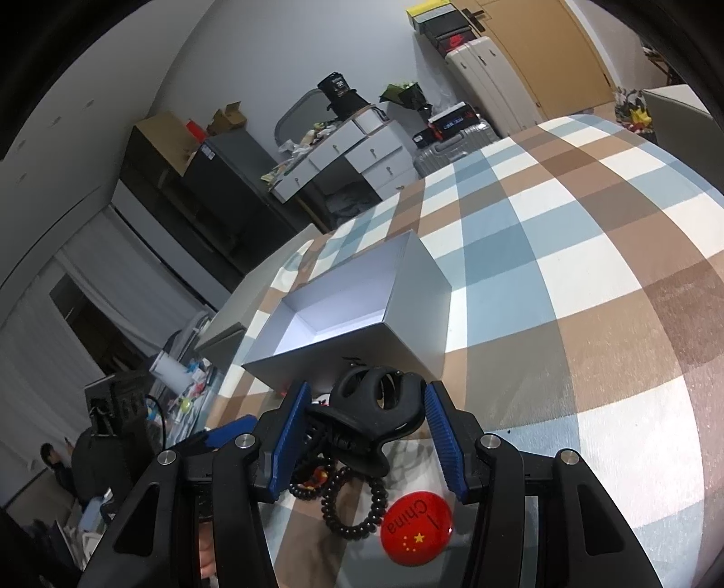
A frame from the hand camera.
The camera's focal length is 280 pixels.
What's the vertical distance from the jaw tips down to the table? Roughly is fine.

6 centimetres

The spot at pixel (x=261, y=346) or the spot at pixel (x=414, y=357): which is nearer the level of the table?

the spot at pixel (x=414, y=357)

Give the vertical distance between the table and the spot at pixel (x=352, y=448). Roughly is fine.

5 centimetres

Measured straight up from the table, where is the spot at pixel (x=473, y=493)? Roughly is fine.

7 centimetres

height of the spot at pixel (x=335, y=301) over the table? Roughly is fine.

3 centimetres

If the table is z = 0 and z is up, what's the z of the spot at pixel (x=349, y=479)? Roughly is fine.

0 centimetres

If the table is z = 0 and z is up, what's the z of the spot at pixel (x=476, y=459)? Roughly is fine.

6 centimetres

